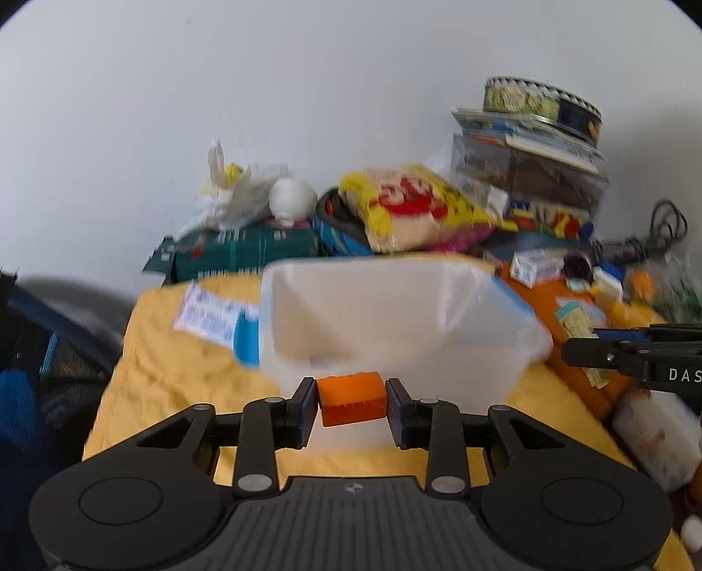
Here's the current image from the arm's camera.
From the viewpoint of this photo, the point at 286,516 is 2.0 in away.
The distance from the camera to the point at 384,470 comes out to 11.9 in.
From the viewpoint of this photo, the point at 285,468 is 11.5 in away.
